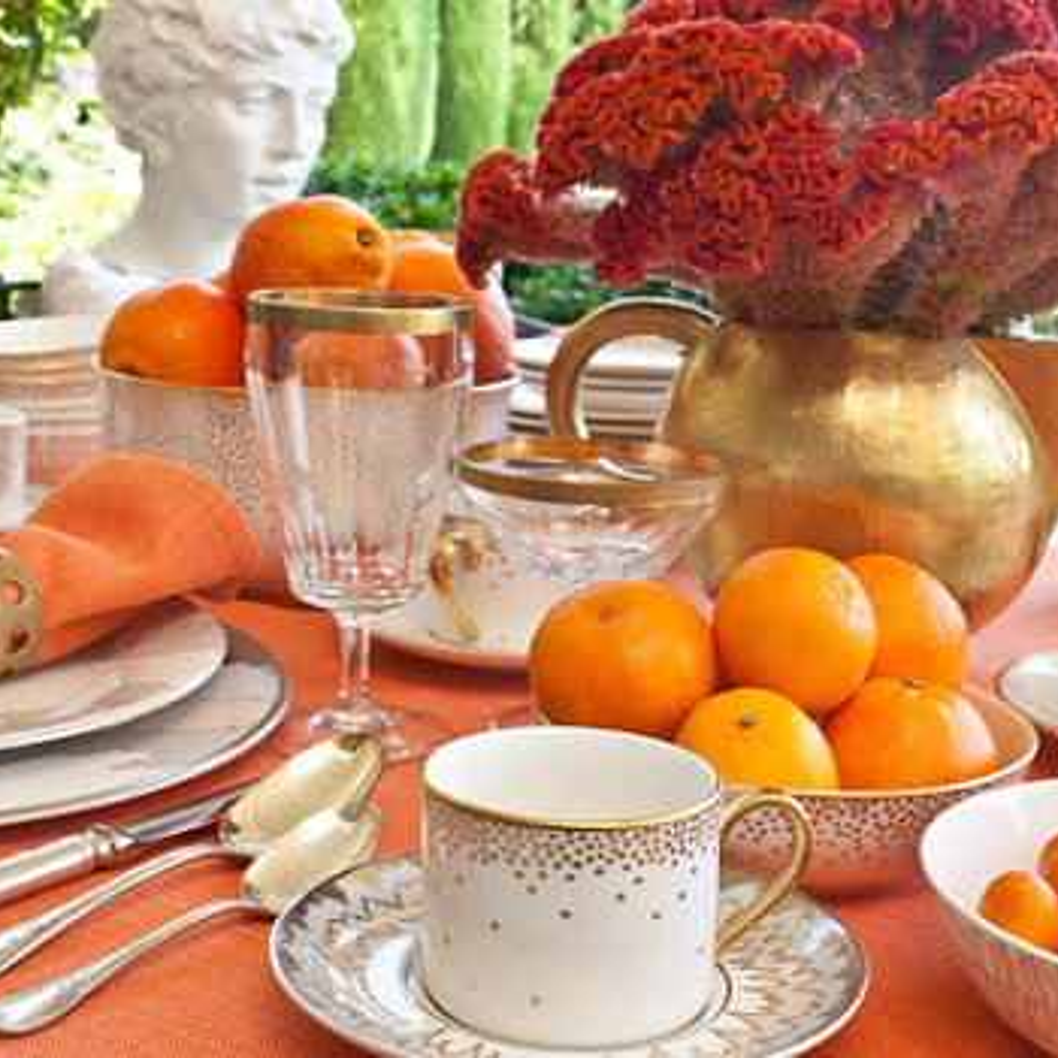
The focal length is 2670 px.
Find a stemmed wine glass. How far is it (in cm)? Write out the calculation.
Position in the image: (358, 467)
Edge pixels: (352, 291), (394, 757)
Apparent size = sqrt((394 - 352)**2 + (757 - 291)**2) = 468 px
True size ~ 16.1 cm
Distance = focal length * true size / apparent size = 2670 * 16.1 / 468 = 91.9 cm
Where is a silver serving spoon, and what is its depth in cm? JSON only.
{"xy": [234, 838], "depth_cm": 84.3}
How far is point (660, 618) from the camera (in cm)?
86.8
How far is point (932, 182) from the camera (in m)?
0.904
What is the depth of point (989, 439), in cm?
98.9
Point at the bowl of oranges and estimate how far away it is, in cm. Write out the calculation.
Position in the image: (796, 699)
Edge pixels: (542, 621), (1026, 772)
Apparent size = sqrt((1026 - 542)**2 + (772 - 621)**2) = 507 px
True size ~ 16.3 cm
Distance = focal length * true size / apparent size = 2670 * 16.3 / 507 = 85.8 cm
